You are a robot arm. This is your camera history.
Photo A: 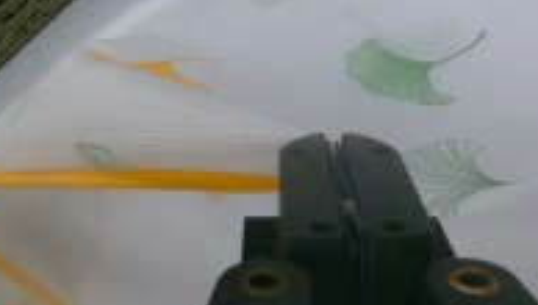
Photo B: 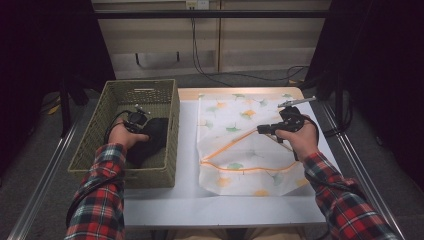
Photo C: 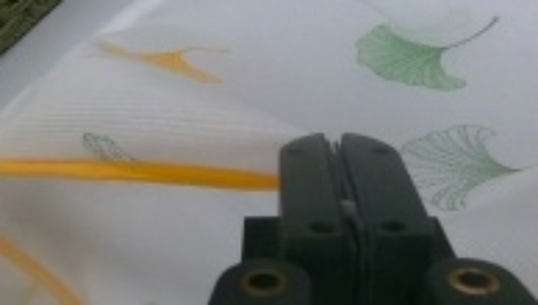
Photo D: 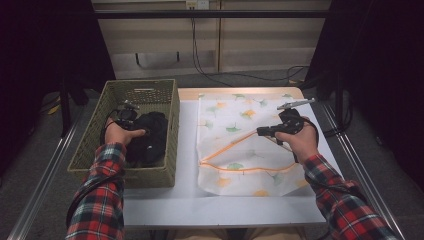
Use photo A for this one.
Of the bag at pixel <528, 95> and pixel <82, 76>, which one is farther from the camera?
pixel <82, 76>
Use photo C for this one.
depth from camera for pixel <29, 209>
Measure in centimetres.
25.7
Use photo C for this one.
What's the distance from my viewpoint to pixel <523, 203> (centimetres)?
20.9
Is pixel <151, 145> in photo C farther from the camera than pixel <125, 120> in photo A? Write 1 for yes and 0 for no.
0
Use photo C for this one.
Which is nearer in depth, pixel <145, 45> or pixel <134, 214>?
pixel <134, 214>
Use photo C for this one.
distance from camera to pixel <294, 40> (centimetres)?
27.6
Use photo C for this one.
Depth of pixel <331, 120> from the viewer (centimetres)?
24.9
